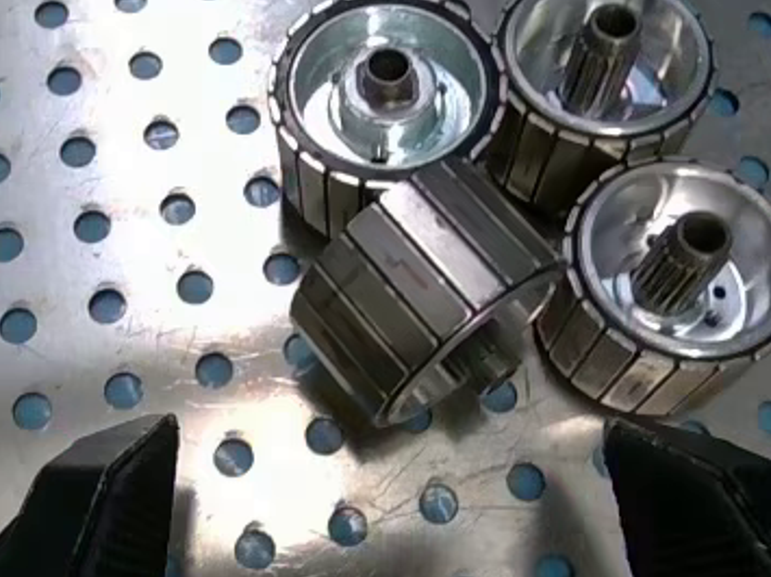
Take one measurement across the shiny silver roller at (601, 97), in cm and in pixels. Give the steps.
Physical size ≈ 3.1 cm
Endpoints: (508, 87), (702, 108)
Apparent size = √((702 - 508)² + (108 - 87)²) = 195 px
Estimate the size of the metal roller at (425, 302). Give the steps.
Physical size ≈ 3.3 cm
Endpoints: (339, 378), (521, 218)
Apparent size = √((521 - 339)² + (378 - 218)²) = 242 px
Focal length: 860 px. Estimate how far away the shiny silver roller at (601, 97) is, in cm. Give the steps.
Depth = focal length × physical size / apparent size = 860 × 3.1 / 195 = 13.7 cm
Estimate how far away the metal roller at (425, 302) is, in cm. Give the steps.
Depth = focal length × physical size / apparent size = 860 × 3.3 / 242 = 11.7 cm
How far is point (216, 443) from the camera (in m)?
0.136
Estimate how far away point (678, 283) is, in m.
0.123
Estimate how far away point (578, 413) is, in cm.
13.9
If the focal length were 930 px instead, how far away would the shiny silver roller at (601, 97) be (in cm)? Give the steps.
Depth = focal length × physical size / apparent size = 930 × 3.1 / 195 = 14.8 cm
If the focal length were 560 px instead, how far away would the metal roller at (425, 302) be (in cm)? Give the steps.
Depth = focal length × physical size / apparent size = 560 × 3.3 / 242 = 7.6 cm
